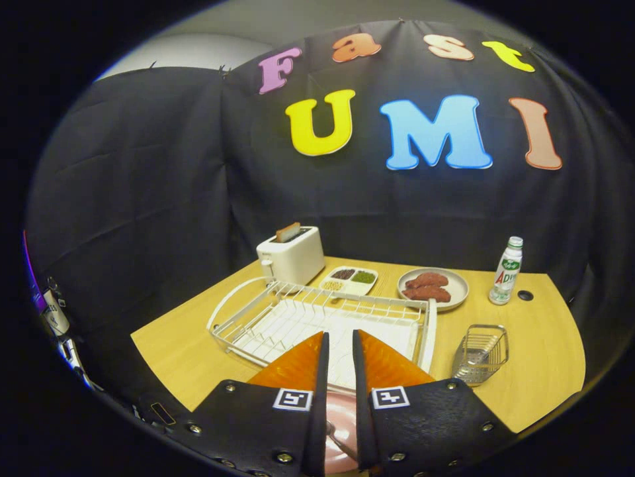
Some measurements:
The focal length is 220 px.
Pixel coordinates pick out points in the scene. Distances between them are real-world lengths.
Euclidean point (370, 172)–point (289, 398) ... 0.73 m
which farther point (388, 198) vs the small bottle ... point (388, 198)
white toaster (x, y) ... (291, 255)
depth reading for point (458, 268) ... 0.63 m
